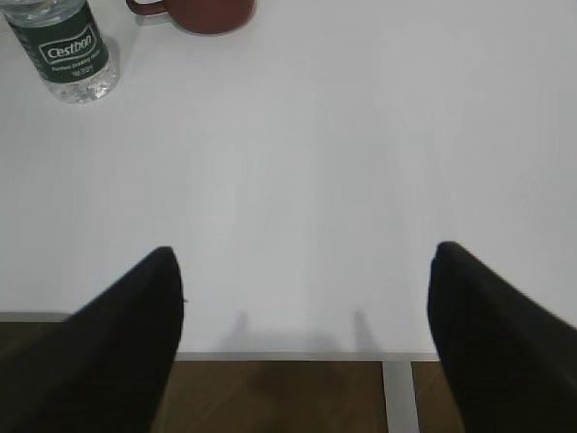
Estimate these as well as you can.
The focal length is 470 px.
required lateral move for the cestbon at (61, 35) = left
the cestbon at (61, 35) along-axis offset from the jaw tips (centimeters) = 27.5
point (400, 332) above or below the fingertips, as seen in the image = below
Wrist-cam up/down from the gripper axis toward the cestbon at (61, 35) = up
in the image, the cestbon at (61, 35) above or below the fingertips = above
